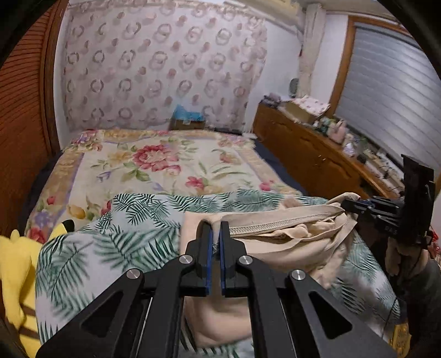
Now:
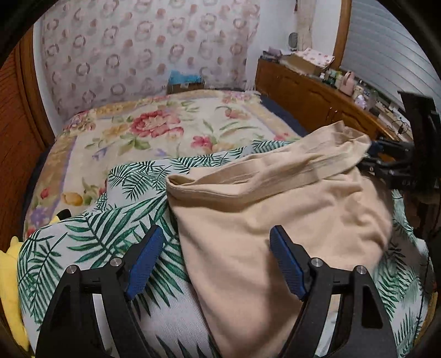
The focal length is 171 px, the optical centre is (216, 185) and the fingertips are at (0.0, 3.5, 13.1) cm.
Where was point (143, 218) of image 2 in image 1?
[151, 241]
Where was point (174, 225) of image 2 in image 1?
[171, 249]
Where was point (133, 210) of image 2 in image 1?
[144, 234]
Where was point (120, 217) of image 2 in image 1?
[136, 237]
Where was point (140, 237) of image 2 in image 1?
[149, 254]
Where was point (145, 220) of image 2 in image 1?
[152, 243]
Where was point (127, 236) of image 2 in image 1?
[140, 251]
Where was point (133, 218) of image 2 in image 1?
[144, 240]
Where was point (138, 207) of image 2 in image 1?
[148, 233]
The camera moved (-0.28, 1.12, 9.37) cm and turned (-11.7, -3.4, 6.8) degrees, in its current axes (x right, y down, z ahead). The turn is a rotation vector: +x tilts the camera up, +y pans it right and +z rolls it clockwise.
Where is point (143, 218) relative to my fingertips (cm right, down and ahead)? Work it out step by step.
Same point in image 1: (151, 241)
Lens distortion: small
With the camera's turn undone = (151, 241) rotated by (11.7, 3.4, -6.8) degrees = (170, 210)
Parallax in x = 170 - 143 = 27 px
Pixels from centre = 170 - 216 = -46 px
Depth = (focal length * move right - pixels from centre * move ahead) / parallax = (171 * (-0.28) - (-46) * 9.37) / 27 = (-47.88 - (-431.02)) / 27 = 383.14 / 27 = 14.2 cm
Right of the camera ≈ -6.6 cm
Down from the camera ≈ 2.9 cm
From the fingertips = (right, down, depth) - fingertips = (-6.6, 2.9, 14.2) - (0.0, 3.5, 13.1) = (-6.6, -0.6, 1.1) cm
Between the fingers? no
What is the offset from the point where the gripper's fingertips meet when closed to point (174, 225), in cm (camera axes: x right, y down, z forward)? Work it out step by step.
Same point in image 1: (171, 249)
Lens distortion: too large to triangulate
Estimated depth ≈ 15.0 cm
Right of the camera = (x - centre x) * depth / focal length = (174 - 216) * 15.0 / 171 = -3.7 cm
Down from the camera = (y - centre y) * depth / focal length = (225 - 185) * 15.0 / 171 = 3.5 cm
From the fingertips = (right, down, depth) - fingertips = (-3.7, 3.5, 15.0) - (0.0, 3.5, 13.1) = (-3.7, 0.0, 1.9) cm
Between the fingers? no
